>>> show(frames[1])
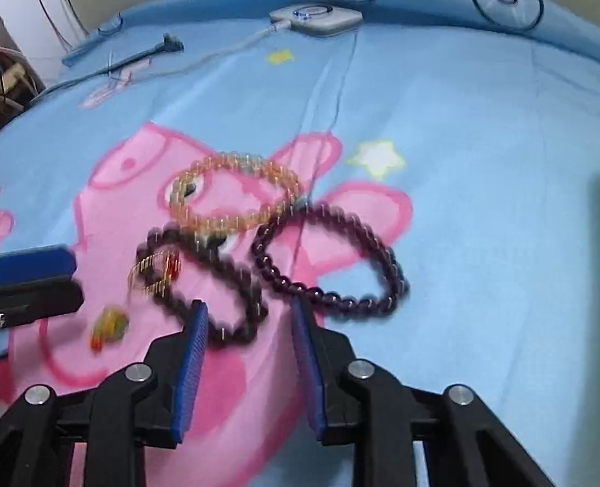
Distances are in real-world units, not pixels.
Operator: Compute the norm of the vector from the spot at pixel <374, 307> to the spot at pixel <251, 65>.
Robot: 22.3 cm.
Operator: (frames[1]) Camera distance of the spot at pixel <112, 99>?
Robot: 28.2 cm.
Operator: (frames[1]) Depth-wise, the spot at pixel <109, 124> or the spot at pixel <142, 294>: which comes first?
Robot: The spot at pixel <142, 294>.
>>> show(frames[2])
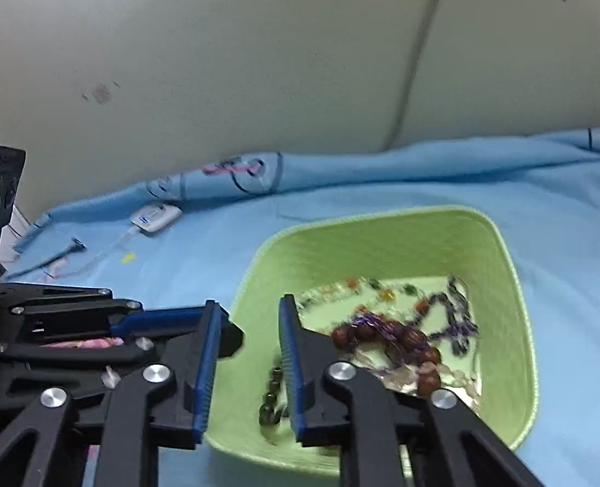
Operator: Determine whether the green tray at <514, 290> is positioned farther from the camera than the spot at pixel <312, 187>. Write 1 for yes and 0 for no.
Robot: 0
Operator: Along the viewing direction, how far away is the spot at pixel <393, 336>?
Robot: 19.6 cm.
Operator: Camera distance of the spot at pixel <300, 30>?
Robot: 28.9 cm.
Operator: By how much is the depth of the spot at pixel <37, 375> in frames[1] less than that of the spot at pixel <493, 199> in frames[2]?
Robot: 14.5 cm.
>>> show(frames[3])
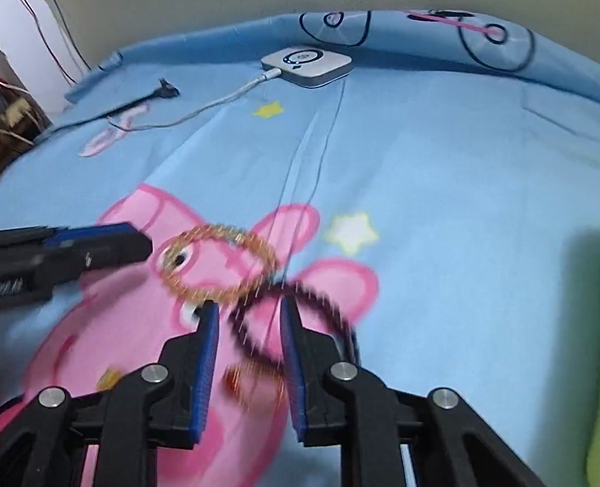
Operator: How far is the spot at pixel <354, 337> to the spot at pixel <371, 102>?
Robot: 18.4 cm.
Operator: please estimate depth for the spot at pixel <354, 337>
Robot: 14.3 cm.
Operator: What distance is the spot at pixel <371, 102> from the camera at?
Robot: 24.4 cm.
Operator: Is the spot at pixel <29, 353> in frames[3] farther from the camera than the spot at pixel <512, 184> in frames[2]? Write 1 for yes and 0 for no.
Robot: 0
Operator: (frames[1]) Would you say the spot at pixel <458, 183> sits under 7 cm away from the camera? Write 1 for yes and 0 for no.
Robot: 0
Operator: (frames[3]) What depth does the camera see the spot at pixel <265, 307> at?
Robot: 16.2 cm.
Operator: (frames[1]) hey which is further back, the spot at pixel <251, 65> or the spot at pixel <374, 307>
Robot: The spot at pixel <251, 65>.
